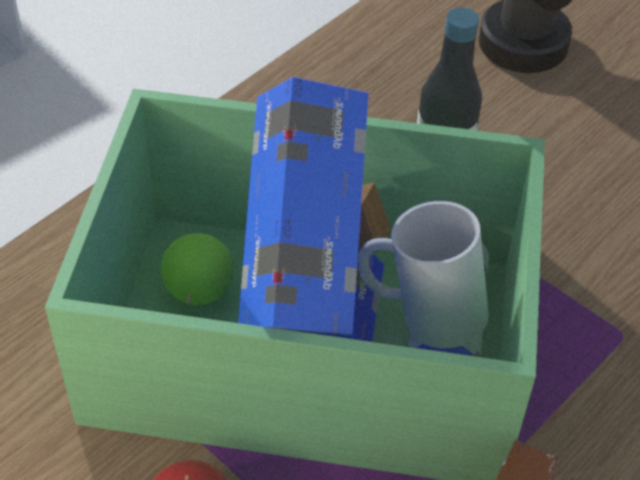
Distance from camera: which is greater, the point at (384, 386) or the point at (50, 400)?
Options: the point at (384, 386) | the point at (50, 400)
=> the point at (50, 400)
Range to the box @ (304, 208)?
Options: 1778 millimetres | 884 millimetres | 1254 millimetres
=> 884 millimetres
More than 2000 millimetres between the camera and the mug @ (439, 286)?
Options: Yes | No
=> No
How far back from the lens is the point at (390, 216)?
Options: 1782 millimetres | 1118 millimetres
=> 1118 millimetres
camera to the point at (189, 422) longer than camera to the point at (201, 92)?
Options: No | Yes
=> No
